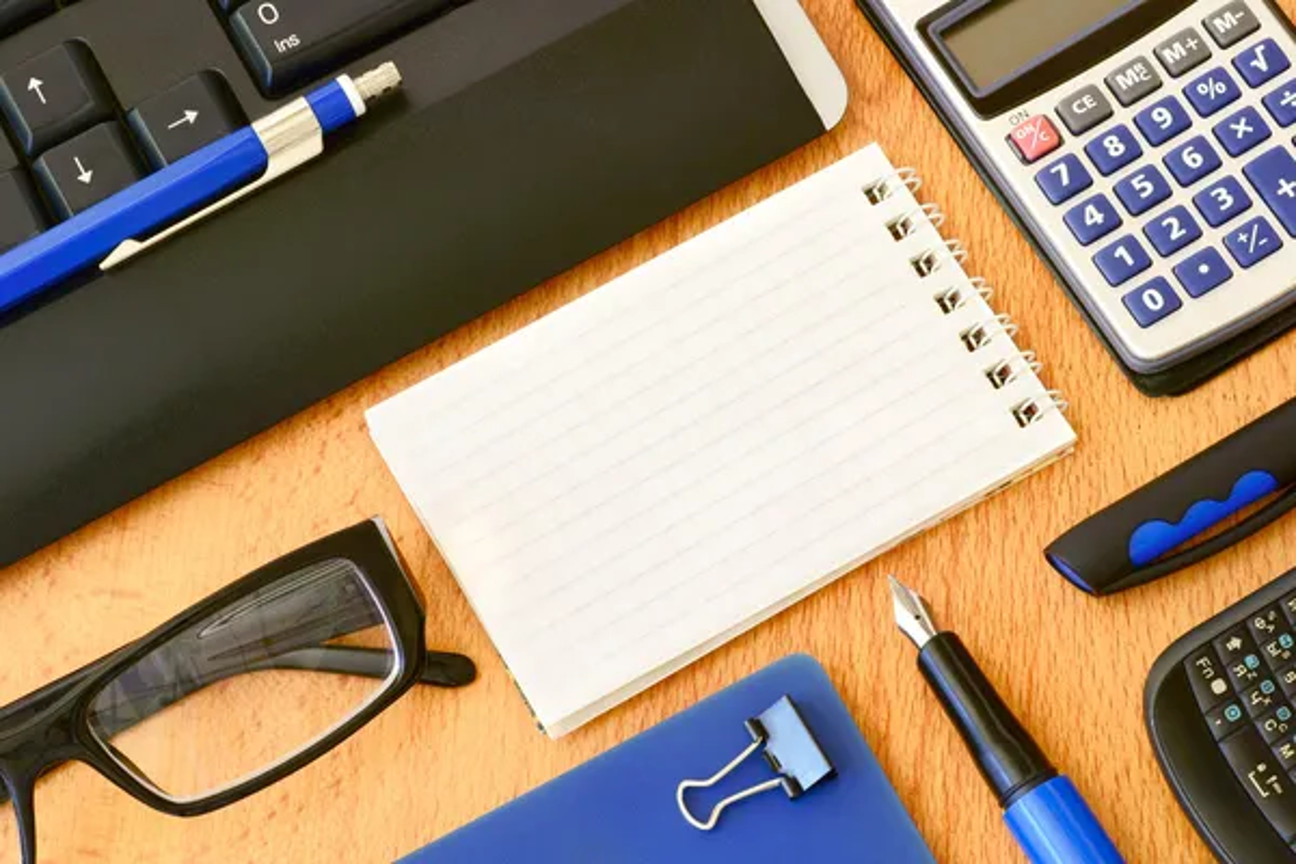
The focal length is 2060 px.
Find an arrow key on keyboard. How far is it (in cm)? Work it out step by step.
Pixel: (87, 169)
Edges: (46, 193), (128, 145)
Span in the image = sqrt((128 - 46)^2 + (193 - 145)^2) = 95 px
Actual span ≈ 1.6 cm
Distance = focal length * actual span / span in the image = 2060 * 1.6 / 95 = 34.7 cm
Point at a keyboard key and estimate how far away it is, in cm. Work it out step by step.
Pixel: (186, 117)
Edges: (139, 141), (232, 96)
Span in the image = sqrt((232 - 139)^2 + (141 - 96)^2) = 103 px
Actual span ≈ 1.7 cm
Distance = focal length * actual span / span in the image = 2060 * 1.7 / 103 = 34.0 cm
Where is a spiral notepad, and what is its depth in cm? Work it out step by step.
Pixel: (720, 433)
Edges: (454, 569), (986, 303)
Span in the image = sqrt((986 - 454)^2 + (569 - 303)^2) = 595 px
Actual span ≈ 10.1 cm
Distance = focal length * actual span / span in the image = 2060 * 10.1 / 595 = 35.0 cm
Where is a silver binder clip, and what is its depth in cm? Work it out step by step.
Pixel: (778, 754)
Edges: (683, 815), (813, 733)
Span in the image = sqrt((813 - 683)^2 + (815 - 733)^2) = 154 px
Actual span ≈ 2.5 cm
Distance = focal length * actual span / span in the image = 2060 * 2.5 / 154 = 33.4 cm
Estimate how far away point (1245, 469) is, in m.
0.34
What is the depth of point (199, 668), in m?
0.35
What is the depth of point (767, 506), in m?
0.35
